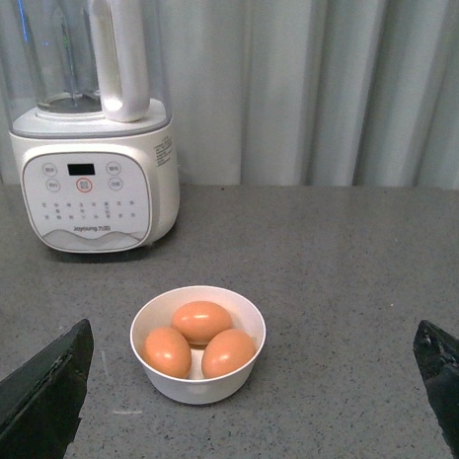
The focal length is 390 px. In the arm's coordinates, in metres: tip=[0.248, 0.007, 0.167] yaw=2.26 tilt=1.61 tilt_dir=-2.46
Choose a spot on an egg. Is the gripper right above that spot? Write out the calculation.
Egg: at (229, 349)
Spot straight below the gripper: below the picture
Gap right in the picture ≈ 0.003 m
Gap up in the picture ≈ 0.173 m
Picture right, in the arm's axes = (cos(yaw), sin(yaw)) = (cos(2.26), sin(2.26)) = (-0.636, 0.772)
Picture up, in the arm's axes = (-sin(yaw), cos(yaw)) = (-0.772, -0.636)
Move = gap right * picture right + gap up * picture up = 0.003 * (-0.636, 0.772) + 0.173 * (-0.772, -0.636) = (-0.135, -0.108) m
New position = tip + move = (0.248, 0.007) + (-0.135, -0.108) = (0.113, -0.101) m
Length of the move = sqrt((-0.135)^2 + (-0.108)^2) = 0.173 m
Lined up (within 0.02 m)? 0.173 >= 0.02, so no
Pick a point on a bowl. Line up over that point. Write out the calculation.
Bowl: at (191, 390)
Spot straight below the gripper: below the picture
Gap right in the picture ≈ -0.030 m
Gap up in the picture ≈ 0.145 m
Picture right, in the arm's axes = (cos(yaw), sin(yaw)) = (cos(2.26), sin(2.26)) = (-0.636, 0.772)
Picture up, in the arm's axes = (-sin(yaw), cos(yaw)) = (-0.772, -0.636)
Move = gap right * picture right + gap up * picture up = -0.030 * (-0.636, 0.772) + 0.145 * (-0.772, -0.636) = (-0.093, -0.115) m
New position = tip + move = (0.248, 0.007) + (-0.093, -0.115) = (0.155, -0.108) m
Length of the move = sqrt((-0.093)^2 + (-0.115)^2) = 0.148 m
Lined up before the move (within 0.02 m)? 0.148 >= 0.02, so no
